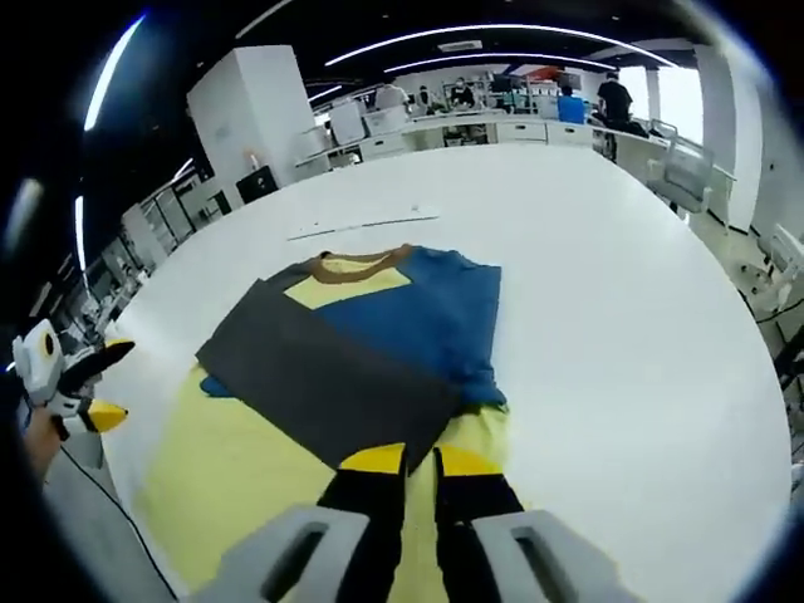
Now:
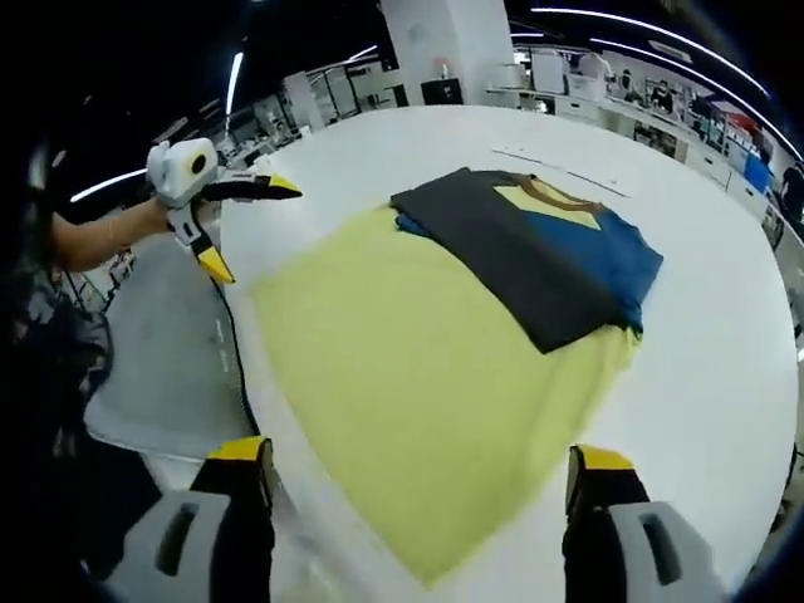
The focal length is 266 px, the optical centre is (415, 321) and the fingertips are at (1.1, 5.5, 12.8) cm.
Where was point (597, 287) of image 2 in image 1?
[420, 371]
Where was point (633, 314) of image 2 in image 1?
[483, 387]
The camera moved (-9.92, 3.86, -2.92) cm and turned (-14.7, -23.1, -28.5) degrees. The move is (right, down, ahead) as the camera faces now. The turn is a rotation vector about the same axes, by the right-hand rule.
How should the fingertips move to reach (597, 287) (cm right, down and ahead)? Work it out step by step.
In image 1: (420, 371)
Lens distortion: too large to triangulate
Depth by eye ≈ 20.0 cm
Right of the camera ≈ 16.6 cm
Down from the camera ≈ -3.2 cm
Offset = (right, down, depth) - fingertips = (16.6, -3.2, 20.0) - (1.1, 5.5, 12.8) = (15.5, -8.7, 7.2) cm
Would closing now pinch that exact spot? no
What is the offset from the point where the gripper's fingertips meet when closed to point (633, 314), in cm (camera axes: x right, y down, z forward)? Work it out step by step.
In image 1: (483, 387)
Lens distortion: too large to triangulate
Depth by eye ≈ 16.9 cm
Right of the camera ≈ 18.5 cm
Down from the camera ≈ -0.6 cm
Offset = (right, down, depth) - fingertips = (18.5, -0.6, 16.9) - (1.1, 5.5, 12.8) = (17.4, -6.1, 4.1) cm
Would closing now pinch that exact spot? no
